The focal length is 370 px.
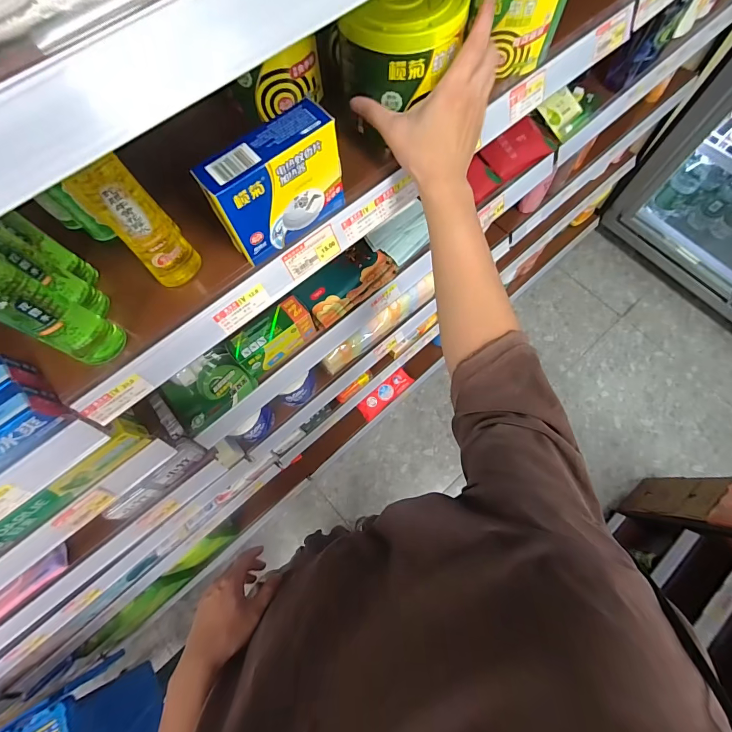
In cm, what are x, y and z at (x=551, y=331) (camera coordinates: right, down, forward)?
(94.4, -17.5, 187.0)

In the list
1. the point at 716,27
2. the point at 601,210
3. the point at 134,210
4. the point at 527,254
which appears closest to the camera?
the point at 134,210

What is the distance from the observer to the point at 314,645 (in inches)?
14.51

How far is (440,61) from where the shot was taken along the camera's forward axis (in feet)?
1.228

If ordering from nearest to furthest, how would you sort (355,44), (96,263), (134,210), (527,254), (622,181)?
(134,210), (355,44), (96,263), (527,254), (622,181)

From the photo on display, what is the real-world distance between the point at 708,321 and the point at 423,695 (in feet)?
7.966

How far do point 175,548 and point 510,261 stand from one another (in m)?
1.506

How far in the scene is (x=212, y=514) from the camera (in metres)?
1.101

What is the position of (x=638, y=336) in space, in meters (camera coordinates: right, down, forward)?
(1.409, -0.151, 1.902)

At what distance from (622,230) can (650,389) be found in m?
0.839

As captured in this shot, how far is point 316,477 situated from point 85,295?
1.339m

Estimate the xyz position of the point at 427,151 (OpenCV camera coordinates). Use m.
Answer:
(0.064, -0.224, 0.384)

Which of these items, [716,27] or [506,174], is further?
[716,27]

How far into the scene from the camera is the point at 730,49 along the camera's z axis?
1185 millimetres

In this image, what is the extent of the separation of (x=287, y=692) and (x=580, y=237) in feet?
7.699

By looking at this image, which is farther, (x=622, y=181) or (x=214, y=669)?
(x=622, y=181)

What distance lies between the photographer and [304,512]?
1.595 meters

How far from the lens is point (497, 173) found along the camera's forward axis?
70.1 centimetres

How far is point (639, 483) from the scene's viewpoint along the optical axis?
1.649 meters

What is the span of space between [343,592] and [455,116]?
0.536 m

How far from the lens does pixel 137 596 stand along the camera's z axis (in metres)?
1.163

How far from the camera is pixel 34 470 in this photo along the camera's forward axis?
1.277 ft

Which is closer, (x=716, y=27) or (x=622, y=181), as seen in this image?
(x=716, y=27)
